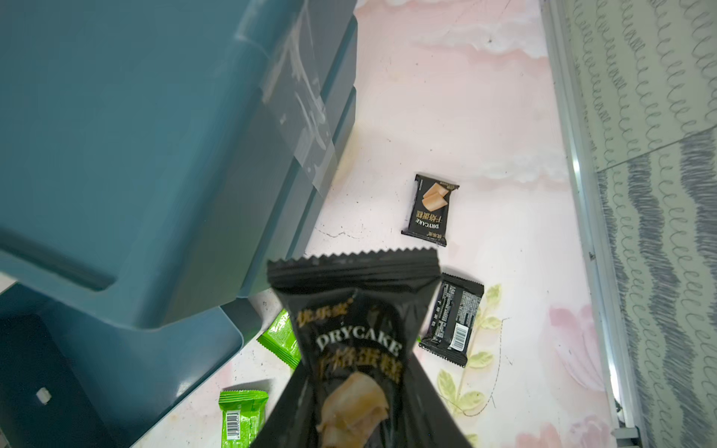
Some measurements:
<question>If I'm looking through this camera, how far away is the point at (494, 293)?</question>
<answer>300 millimetres or so.</answer>
<question>Distance, the point at (107, 93) to the point at (565, 239)?</question>
<answer>418 millimetres or so.</answer>
<question>Is the point at (107, 93) in front of the point at (565, 239), as seen from the camera?</question>
<answer>Yep</answer>
